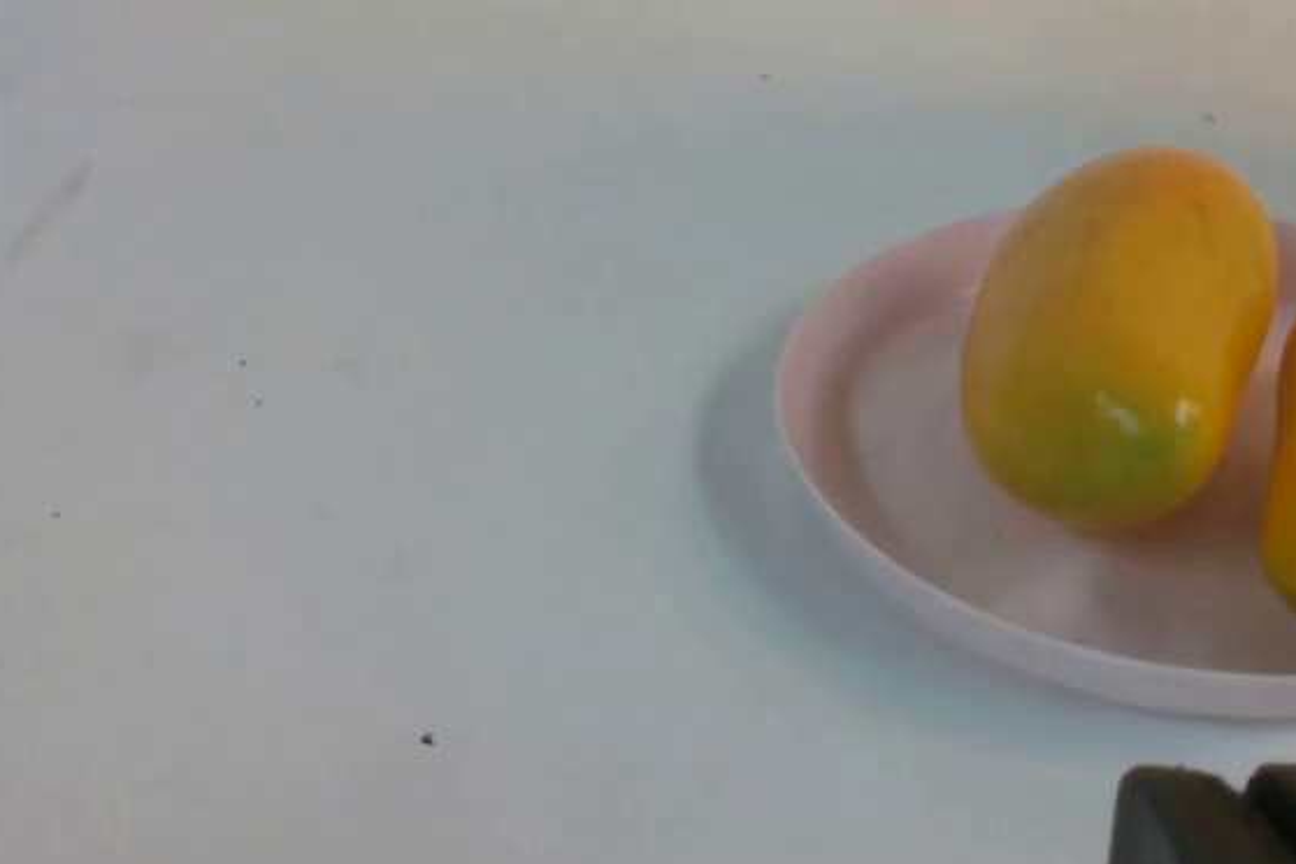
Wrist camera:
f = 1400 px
If the camera pans steadily, which direction, right or left, keeps the mango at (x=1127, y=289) in view the longest?
right
Suppose the robot wants the mango dead centre in its view. Should it rotate the camera right or left?
right
